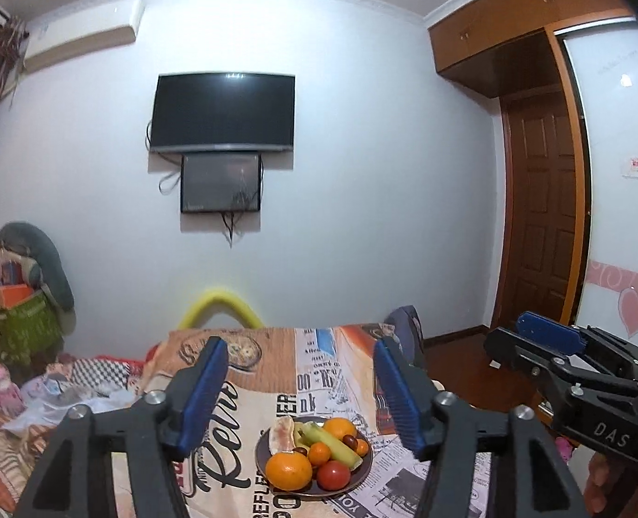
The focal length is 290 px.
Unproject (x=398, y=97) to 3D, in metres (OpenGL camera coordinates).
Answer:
(0.518, 1.027, -1.558)

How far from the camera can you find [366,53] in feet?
4.731

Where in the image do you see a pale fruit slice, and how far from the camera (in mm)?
(282,433), 411 mm

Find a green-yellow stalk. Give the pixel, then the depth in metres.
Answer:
(332,443), 0.374 metres

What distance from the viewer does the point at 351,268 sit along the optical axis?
1638mm

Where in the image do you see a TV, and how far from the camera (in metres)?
[223, 111], 1.206 metres

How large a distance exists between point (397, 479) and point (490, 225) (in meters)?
2.166

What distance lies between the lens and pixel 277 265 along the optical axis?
1493 millimetres

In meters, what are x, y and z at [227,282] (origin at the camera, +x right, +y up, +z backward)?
(-0.473, -0.121, -1.421)

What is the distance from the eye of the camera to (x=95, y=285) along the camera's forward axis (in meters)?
1.173

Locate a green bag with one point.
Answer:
[17,327]

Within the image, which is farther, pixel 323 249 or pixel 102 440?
pixel 323 249

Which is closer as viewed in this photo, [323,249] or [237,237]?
[237,237]

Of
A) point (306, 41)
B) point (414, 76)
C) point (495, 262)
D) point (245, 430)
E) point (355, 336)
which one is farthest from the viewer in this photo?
point (495, 262)

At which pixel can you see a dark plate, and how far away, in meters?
[349,486], 0.318 meters

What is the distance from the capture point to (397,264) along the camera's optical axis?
173.9 cm

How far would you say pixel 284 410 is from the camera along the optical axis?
0.519 meters

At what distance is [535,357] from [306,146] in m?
1.489

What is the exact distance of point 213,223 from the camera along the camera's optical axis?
4.432 feet

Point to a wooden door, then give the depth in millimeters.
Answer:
(543, 229), 1584 millimeters

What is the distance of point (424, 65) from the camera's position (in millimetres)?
1582

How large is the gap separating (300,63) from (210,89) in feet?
1.760

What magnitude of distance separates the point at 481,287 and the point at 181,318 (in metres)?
2.181
